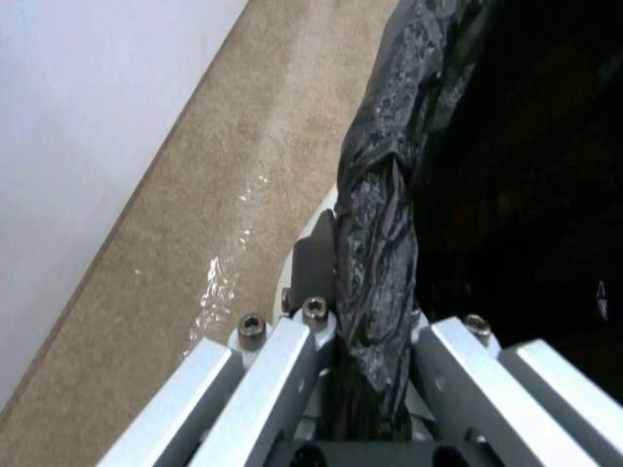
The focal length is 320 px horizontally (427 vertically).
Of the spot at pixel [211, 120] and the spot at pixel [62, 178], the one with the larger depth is the spot at pixel [211, 120].
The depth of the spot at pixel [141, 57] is 0.42m.
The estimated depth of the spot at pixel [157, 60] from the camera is 0.46m.
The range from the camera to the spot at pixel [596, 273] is 0.19m.
